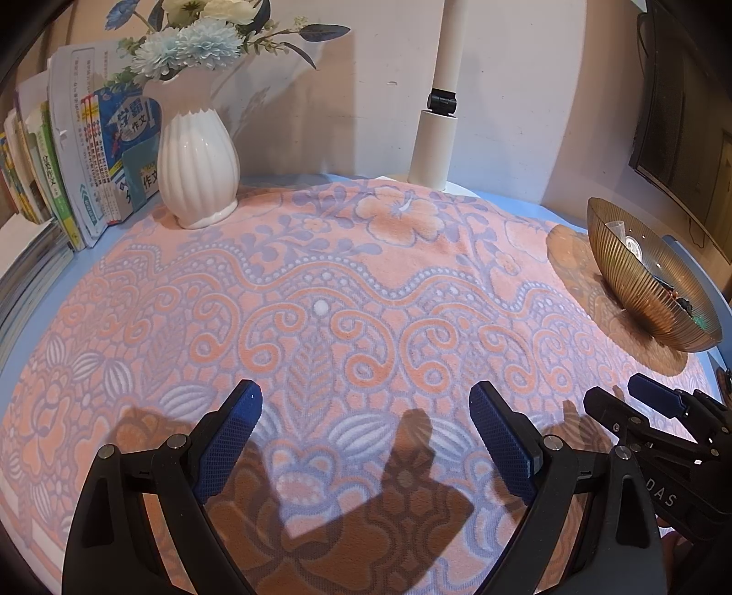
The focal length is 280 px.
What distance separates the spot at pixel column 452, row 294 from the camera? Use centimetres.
20.6 centimetres, roughly.
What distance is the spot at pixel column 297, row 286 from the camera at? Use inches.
The spot at pixel column 297, row 286 sits about 7.8 inches away.
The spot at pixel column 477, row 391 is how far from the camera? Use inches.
Somewhere near 4.0 inches.
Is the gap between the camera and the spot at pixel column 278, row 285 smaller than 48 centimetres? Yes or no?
Yes
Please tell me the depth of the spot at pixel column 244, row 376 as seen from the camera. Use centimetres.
About 14.3 centimetres from the camera.
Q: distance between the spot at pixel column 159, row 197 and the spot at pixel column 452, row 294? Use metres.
It comes to 0.439 metres.
